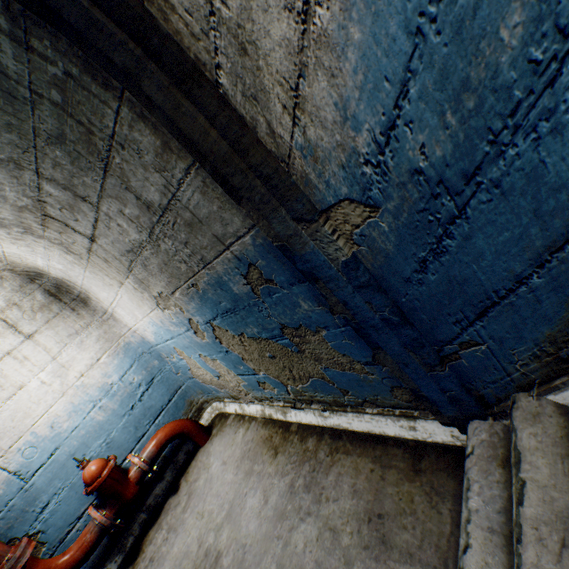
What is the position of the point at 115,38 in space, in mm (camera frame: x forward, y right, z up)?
(836, -498, 723)

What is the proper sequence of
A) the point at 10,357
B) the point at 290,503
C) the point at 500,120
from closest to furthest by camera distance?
the point at 500,120
the point at 290,503
the point at 10,357

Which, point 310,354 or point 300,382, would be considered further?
point 300,382

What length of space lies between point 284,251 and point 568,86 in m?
0.88

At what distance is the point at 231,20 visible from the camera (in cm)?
75

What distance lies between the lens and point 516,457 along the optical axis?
3.44 feet

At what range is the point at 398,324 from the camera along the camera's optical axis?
1186 mm

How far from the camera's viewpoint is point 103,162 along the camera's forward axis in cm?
137

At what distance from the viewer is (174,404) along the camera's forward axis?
369 cm

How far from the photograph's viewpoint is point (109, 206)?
1.65 m

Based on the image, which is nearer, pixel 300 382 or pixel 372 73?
pixel 372 73

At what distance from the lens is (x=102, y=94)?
1075mm

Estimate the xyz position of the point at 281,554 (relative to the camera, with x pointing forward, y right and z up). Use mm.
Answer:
(1816, -20, -1723)

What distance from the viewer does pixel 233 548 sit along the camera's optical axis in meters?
2.11

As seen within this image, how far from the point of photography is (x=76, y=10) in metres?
0.81

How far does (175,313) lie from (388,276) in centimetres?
185

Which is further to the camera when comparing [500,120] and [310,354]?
[310,354]

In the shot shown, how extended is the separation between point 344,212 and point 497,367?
89 cm

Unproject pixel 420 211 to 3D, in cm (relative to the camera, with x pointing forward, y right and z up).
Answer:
(86, 41, 22)

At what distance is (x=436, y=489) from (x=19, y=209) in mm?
3065

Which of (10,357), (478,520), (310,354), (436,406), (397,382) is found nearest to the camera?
(478,520)

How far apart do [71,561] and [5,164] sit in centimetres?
334

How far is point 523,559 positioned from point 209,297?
5.78ft
